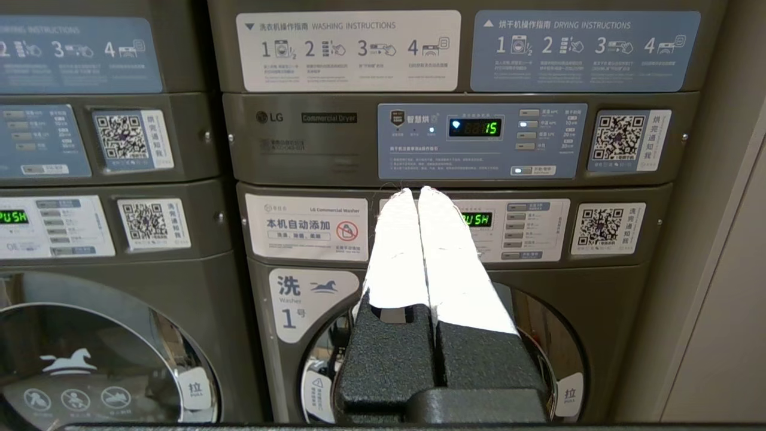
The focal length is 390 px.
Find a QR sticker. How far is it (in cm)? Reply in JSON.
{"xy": [620, 127], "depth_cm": 53.4}
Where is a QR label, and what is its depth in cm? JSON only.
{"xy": [607, 225], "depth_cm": 59.4}
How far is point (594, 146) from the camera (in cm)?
54.2
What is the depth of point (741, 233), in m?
0.61
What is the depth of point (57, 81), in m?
0.53
